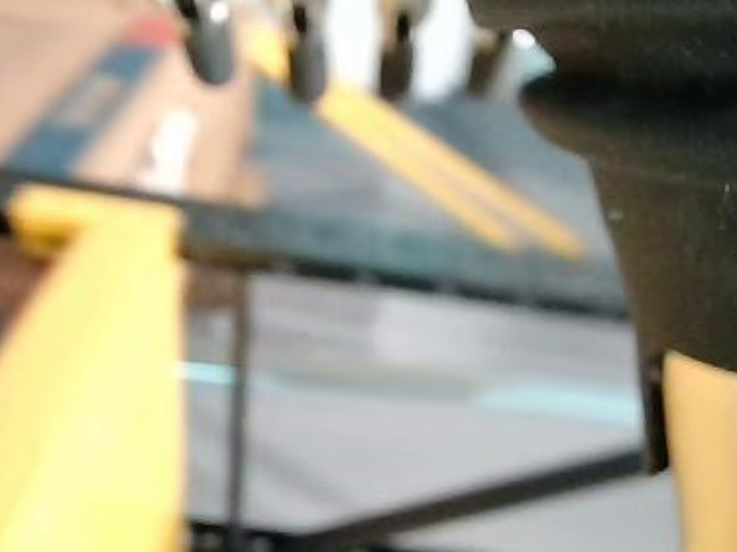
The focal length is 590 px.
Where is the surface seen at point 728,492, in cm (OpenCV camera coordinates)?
(5.8, 3.5, 10.6)

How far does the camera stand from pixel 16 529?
0.241 meters

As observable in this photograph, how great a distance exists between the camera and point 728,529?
0.361ft

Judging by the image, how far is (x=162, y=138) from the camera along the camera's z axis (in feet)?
2.237

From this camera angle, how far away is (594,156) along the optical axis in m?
0.079

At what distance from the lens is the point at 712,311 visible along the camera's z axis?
0.087 m

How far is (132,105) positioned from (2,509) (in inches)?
20.96

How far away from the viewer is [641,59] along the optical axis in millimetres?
68

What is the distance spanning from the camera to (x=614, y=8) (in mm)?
63

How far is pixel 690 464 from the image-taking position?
0.360 feet

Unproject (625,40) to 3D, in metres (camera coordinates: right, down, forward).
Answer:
(0.029, -0.026, 0.067)

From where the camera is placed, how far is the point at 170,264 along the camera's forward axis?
0.411 metres

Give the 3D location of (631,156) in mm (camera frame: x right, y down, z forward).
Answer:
(32, -15, 74)

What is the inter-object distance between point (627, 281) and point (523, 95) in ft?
0.116
